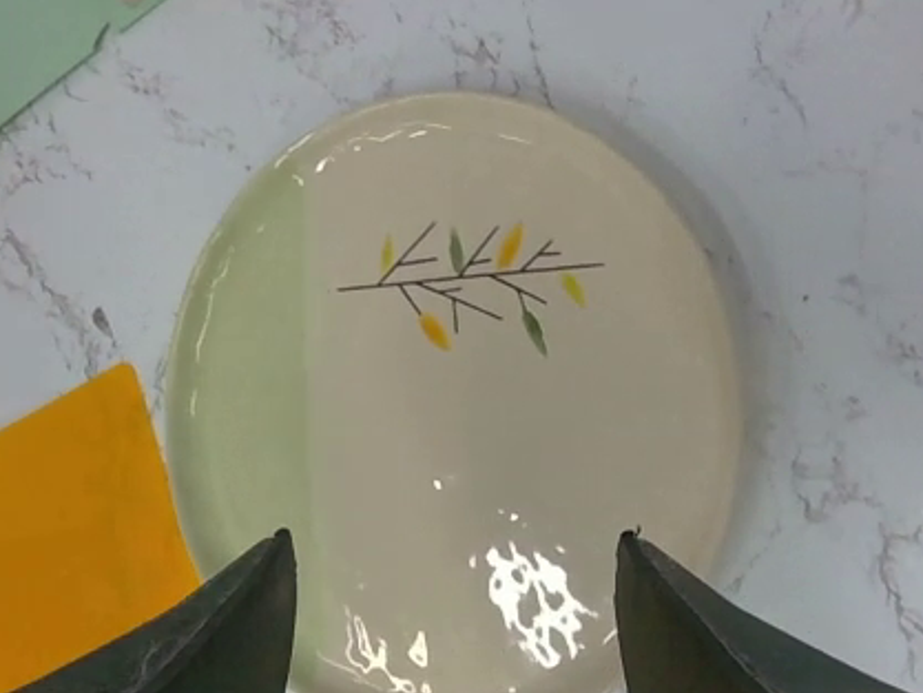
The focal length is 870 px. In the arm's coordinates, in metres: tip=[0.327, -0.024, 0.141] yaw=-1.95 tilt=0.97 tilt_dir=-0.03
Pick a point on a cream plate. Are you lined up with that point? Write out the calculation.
Cream plate: pixel (452, 364)
Spot straight below the gripper: (642, 514)
Offset right in the picture ~ -0.062 m
Offset up in the picture ~ 0.048 m
Picture right, in the arm's axes = (cos(yaw), sin(yaw)) = (cos(-1.95), sin(-1.95)) = (-0.370, -0.929)
Picture up, in the arm's axes = (-sin(yaw), cos(yaw)) = (0.929, -0.370)
Move = offset right * picture right + offset up * picture up = -0.062 * (-0.370, -0.929) + 0.048 * (0.929, -0.370) = (0.068, 0.040) m
Target = tip + move = (0.327, -0.024) + (0.068, 0.040) = (0.395, 0.016) m
Distance to move = sqrt(0.068**2 + 0.040**2) = 0.079 m
Lined up (within 0.02 m)? 0.079 >= 0.02, so no
